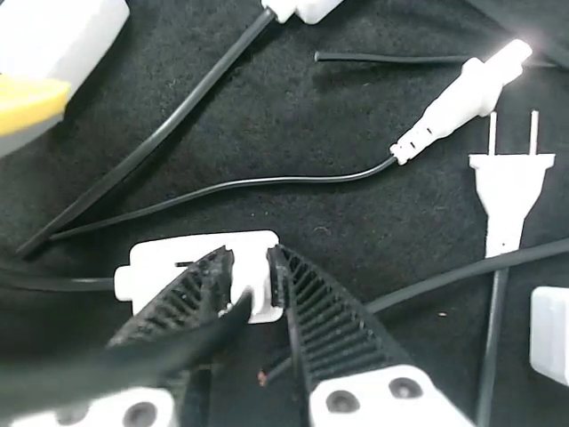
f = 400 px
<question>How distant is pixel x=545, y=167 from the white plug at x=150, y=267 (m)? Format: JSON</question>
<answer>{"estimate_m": 0.137}</answer>
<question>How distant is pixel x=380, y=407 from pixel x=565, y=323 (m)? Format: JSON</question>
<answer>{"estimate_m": 0.088}</answer>
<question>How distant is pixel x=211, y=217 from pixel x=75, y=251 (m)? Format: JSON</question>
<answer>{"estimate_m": 0.052}</answer>
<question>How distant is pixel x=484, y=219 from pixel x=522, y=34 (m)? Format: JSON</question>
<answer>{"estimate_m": 0.071}</answer>
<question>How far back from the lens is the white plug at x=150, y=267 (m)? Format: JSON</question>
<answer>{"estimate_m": 0.137}</answer>
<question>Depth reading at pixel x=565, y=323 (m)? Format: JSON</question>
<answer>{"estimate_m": 0.126}</answer>
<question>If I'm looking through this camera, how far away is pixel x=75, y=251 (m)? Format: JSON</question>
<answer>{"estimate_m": 0.151}</answer>
